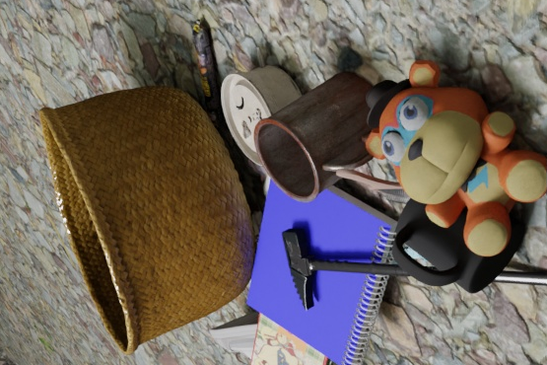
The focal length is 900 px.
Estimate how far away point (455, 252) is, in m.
0.772
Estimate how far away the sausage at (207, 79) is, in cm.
107.1
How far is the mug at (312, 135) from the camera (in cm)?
86.4
